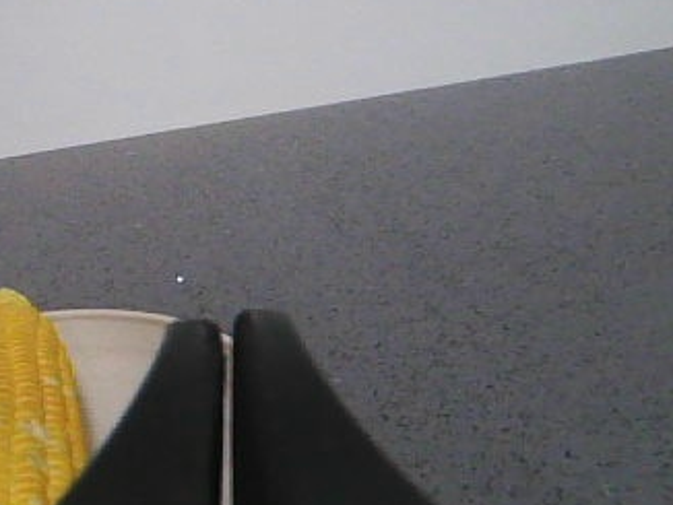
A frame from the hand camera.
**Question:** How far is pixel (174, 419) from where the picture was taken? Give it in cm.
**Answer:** 9.3 cm

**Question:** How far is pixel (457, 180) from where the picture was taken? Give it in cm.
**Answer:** 50.5 cm

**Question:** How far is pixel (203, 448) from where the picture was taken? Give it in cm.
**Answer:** 8.9 cm

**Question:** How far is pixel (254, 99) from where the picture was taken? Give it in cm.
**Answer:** 64.3 cm

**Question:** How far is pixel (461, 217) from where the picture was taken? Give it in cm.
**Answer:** 46.3 cm

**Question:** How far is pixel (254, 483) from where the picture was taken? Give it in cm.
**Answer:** 9.4 cm

